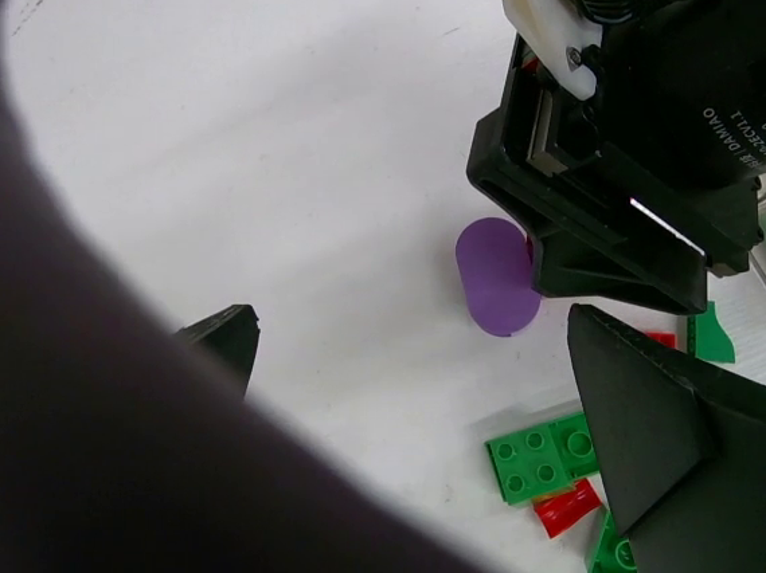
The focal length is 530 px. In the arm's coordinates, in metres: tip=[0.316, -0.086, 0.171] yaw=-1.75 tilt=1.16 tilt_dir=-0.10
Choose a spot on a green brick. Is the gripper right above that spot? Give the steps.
Green brick: pixel (710, 344)
Spot straight below the gripper: (469, 356)
Gap right in the image ~ 0.126 m
Gap up in the image ~ 0.004 m
Image right, in the arm's axes = (cos(yaw), sin(yaw)) = (cos(-1.75), sin(-1.75)) = (-0.178, -0.984)
Image up, in the arm's axes = (-sin(yaw), cos(yaw)) = (0.984, -0.178)
Move = gap right * image right + gap up * image up = 0.126 * (-0.178, -0.984) + 0.004 * (0.984, -0.178) = (-0.018, -0.125) m
New position = tip + move = (0.316, -0.086) + (-0.018, -0.125) = (0.298, -0.211) m
Length of the move = sqrt((-0.018)**2 + (-0.125)**2) = 0.126 m
Lined up (within 0.02 m)? 0.126 >= 0.02, so no
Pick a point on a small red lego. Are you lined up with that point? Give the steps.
Small red lego: pixel (566, 509)
Spot straight below the gripper: (469, 356)
Gap right in the image ~ 0.049 m
Gap up in the image ~ -0.079 m
Image right, in the arm's axes = (cos(yaw), sin(yaw)) = (cos(-1.75), sin(-1.75)) = (-0.178, -0.984)
Image up, in the arm's axes = (-sin(yaw), cos(yaw)) = (0.984, -0.178)
Move = gap right * image right + gap up * image up = 0.049 * (-0.178, -0.984) + (-0.079) * (0.984, -0.178) = (-0.086, -0.034) m
New position = tip + move = (0.316, -0.086) + (-0.086, -0.034) = (0.230, -0.120) m
Length of the move = sqrt((-0.086)**2 + (-0.034)**2) = 0.092 m
Lined up (within 0.02 m)? 0.092 >= 0.02, so no
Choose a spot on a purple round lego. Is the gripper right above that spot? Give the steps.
Purple round lego: pixel (495, 265)
Spot straight below the gripper: (469, 356)
Gap right in the image ~ 0.019 m
Gap up in the image ~ 0.043 m
Image right, in the arm's axes = (cos(yaw), sin(yaw)) = (cos(-1.75), sin(-1.75)) = (-0.178, -0.984)
Image up, in the arm's axes = (-sin(yaw), cos(yaw)) = (0.984, -0.178)
Move = gap right * image right + gap up * image up = 0.019 * (-0.178, -0.984) + 0.043 * (0.984, -0.178) = (0.039, -0.026) m
New position = tip + move = (0.316, -0.086) + (0.039, -0.026) = (0.355, -0.112) m
Length of the move = sqrt(0.039**2 + (-0.026)**2) = 0.047 m
Lined up (within 0.02 m)? 0.047 >= 0.02, so no
